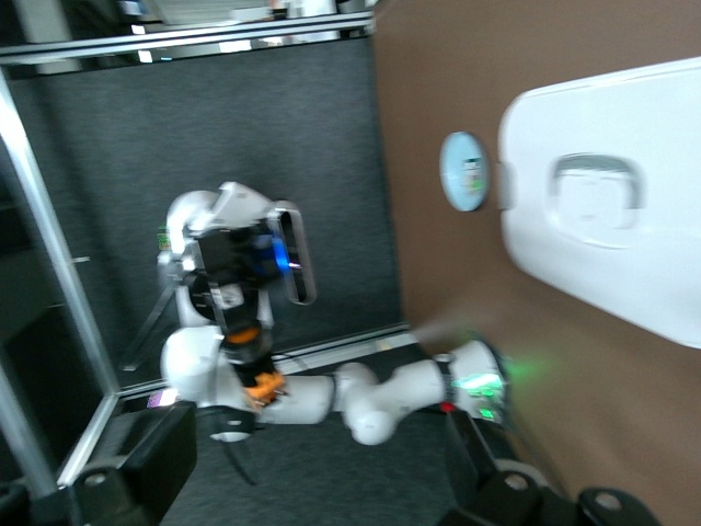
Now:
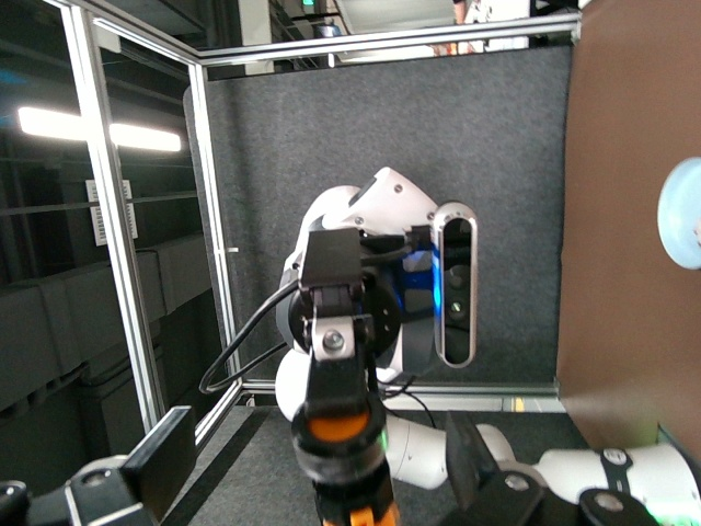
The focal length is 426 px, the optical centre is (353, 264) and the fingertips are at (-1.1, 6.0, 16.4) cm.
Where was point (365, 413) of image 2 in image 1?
[257, 327]
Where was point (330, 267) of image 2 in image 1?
[217, 258]
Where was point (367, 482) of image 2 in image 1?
[262, 360]
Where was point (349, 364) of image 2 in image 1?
[242, 307]
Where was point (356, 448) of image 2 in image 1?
[255, 342]
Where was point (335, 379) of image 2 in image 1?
[236, 315]
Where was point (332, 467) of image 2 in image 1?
[243, 354]
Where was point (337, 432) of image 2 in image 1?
[243, 338]
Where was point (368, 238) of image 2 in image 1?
[231, 232]
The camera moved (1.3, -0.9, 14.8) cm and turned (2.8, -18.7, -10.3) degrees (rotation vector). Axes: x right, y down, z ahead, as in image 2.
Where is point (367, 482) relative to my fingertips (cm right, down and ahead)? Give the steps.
Match in image 1: (262, 360)
Lens distortion: small
Without the rotation = (262, 360) rotated by (-2.8, 18.7, 10.3) degrees = (384, 375)
Disparity in y = 375 - 482 = -107 px
Pixels from centre = 375 - 264 = 111 px
Depth = (focal length · move down - pixels from centre · move ahead) / disparity = (426 · (-0.9) - 111 · 14.8) / (-107) = (-383.4 - 1642.8) / (-107) = -2026.2 / (-107) = 18.9 cm
Right of the camera = (x - centre x) · depth / focal length = (367 - 353) · 18.9 / 426 = 0.6 cm
Down from the camera = (y - centre y) · depth / focal length = (482 - 264) · 18.9 / 426 = 9.7 cm
From the fingertips = (right, down, depth) - fingertips = (0.6, 9.7, 18.9) - (-1.1, 6.0, 16.4) = (1.7, 3.7, 2.5) cm
Is that point where the fingertips would close? no
